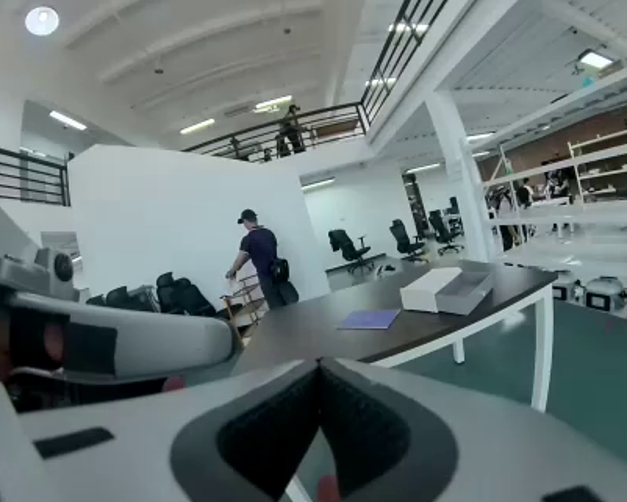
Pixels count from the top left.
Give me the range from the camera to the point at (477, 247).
Approximately 8.2 feet.
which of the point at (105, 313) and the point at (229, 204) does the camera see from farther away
The point at (229, 204).
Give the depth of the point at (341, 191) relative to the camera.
Approximately 19.3 feet.
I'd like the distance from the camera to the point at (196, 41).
Approximately 12.7 feet.
